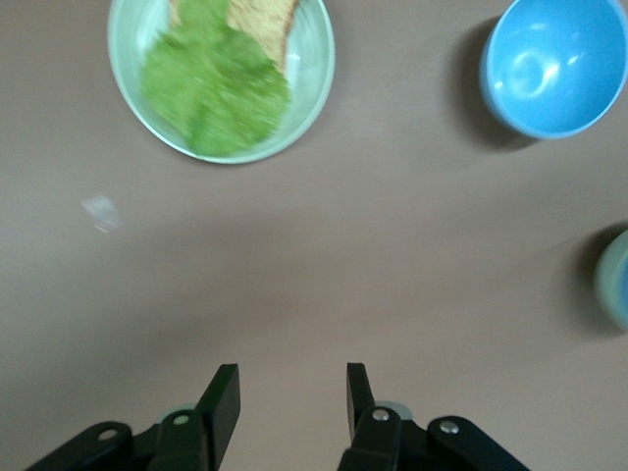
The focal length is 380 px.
- What distance along the pointing axis separates the jaws from the blue bowl at x=554, y=58? [centimeters] Leave out the unit.
= 23.2
- Gripper-frame vertical error to the blue bowl at x=554, y=58? [centimeters]
= up 22.4
- Should the hand be moved left or right to match up with the blue bowl at x=554, y=58?
= right
